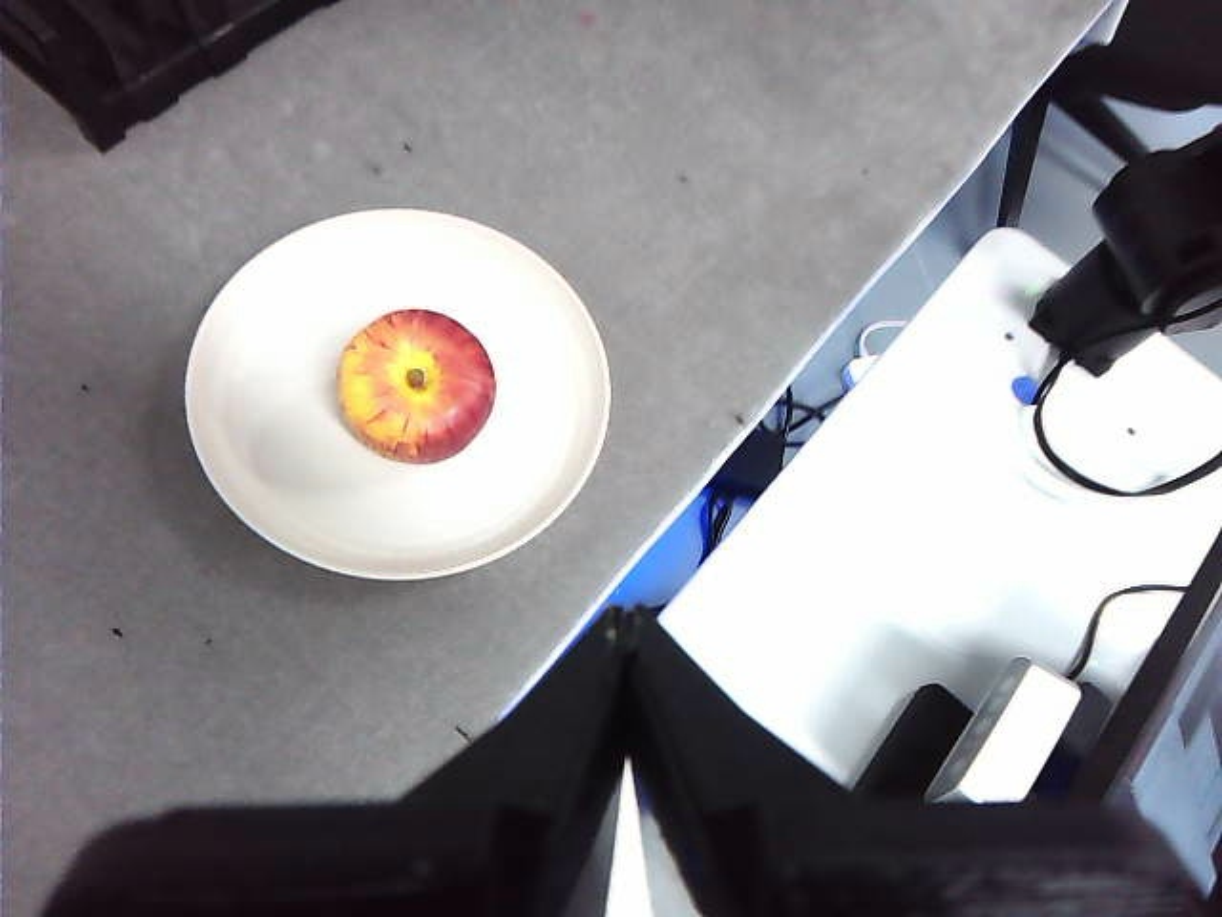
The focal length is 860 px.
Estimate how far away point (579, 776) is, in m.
0.085
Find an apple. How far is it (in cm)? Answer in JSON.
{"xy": [417, 381], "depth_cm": 38.9}
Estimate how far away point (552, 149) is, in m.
0.518
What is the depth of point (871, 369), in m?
0.507
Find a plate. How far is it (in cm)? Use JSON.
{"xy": [350, 511], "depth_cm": 41.4}
